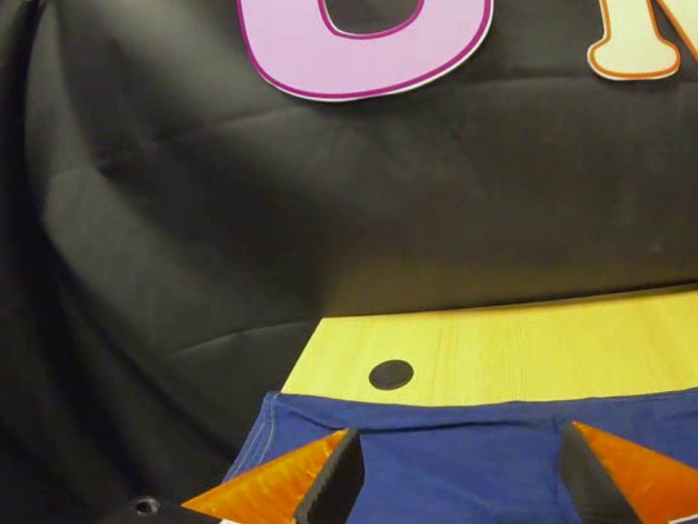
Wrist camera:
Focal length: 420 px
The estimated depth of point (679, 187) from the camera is 0.355 metres.
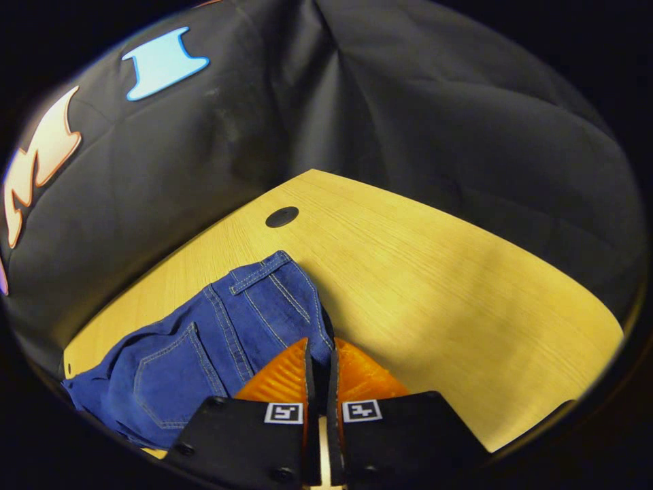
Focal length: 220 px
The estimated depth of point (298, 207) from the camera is 0.366 metres.
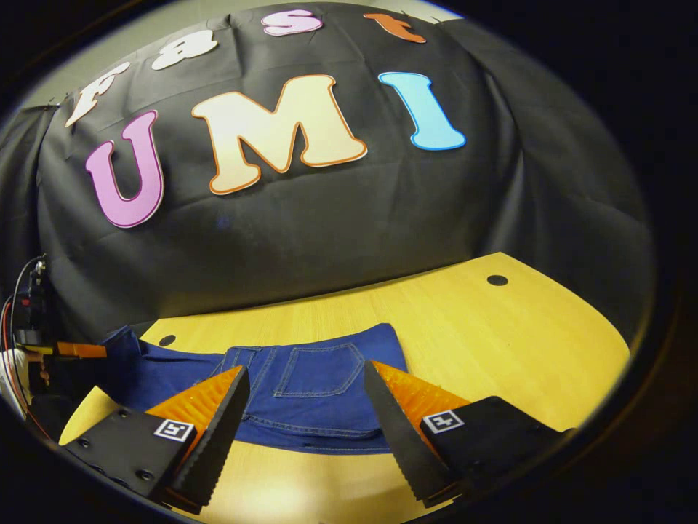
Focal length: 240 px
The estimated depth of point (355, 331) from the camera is 0.437 metres.
